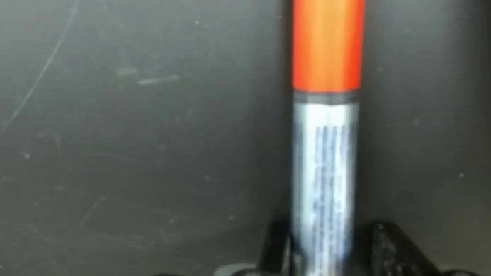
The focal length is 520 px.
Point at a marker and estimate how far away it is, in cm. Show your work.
Pixel: (324, 197)
Edges: (293, 146), (355, 149)
Apparent span = sqrt((355 - 293)^2 + (149 - 146)^2) = 62 px
Actual span ≈ 1.7 cm
Depth = focal length * actual span / apparent span = 520 * 1.7 / 62 = 14.3 cm
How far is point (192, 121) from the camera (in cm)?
15.5
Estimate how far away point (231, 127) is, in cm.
15.6
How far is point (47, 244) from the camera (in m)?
0.17
